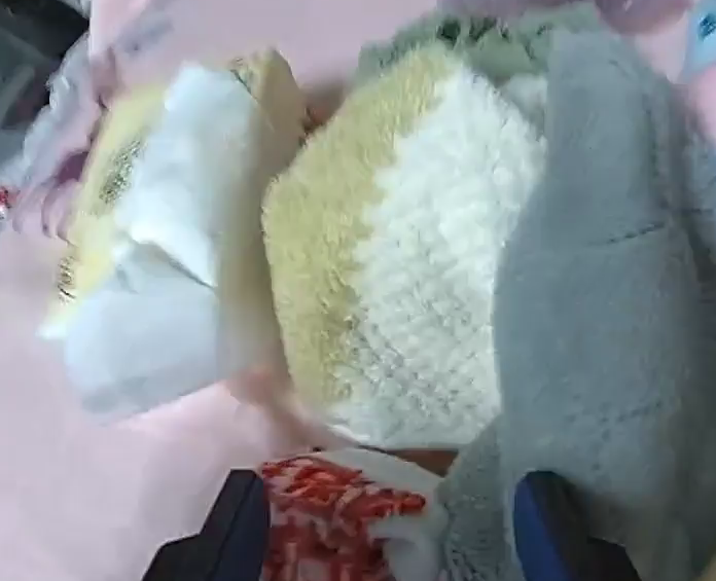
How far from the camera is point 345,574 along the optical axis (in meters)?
0.126

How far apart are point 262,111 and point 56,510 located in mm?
177

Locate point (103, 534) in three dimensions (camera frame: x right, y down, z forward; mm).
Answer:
(-95, 88, 208)

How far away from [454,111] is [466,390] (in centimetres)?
6.6

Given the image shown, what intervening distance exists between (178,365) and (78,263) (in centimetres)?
5.9

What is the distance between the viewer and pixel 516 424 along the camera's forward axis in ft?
0.375

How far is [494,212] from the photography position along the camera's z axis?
0.136 meters

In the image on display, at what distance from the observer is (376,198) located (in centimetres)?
14.4

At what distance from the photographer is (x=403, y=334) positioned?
0.491ft

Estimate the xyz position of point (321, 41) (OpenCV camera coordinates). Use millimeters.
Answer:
(-19, -124, 299)

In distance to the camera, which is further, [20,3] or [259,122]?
[20,3]

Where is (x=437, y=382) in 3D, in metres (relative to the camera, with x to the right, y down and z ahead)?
(0.019, 0.022, 0.152)

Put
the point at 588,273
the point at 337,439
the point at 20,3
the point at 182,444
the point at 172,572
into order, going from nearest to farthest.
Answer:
1. the point at 172,572
2. the point at 588,273
3. the point at 337,439
4. the point at 182,444
5. the point at 20,3

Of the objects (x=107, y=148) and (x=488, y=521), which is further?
(x=107, y=148)

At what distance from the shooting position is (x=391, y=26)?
282 millimetres

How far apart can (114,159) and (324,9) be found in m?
0.154

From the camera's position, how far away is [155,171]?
20.0cm

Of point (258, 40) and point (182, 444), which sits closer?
point (182, 444)

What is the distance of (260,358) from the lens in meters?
0.198

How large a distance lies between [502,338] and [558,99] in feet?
0.159

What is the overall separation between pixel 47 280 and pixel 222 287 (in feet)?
0.528

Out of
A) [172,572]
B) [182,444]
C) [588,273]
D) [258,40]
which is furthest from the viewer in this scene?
[258,40]

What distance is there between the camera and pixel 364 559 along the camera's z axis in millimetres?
126
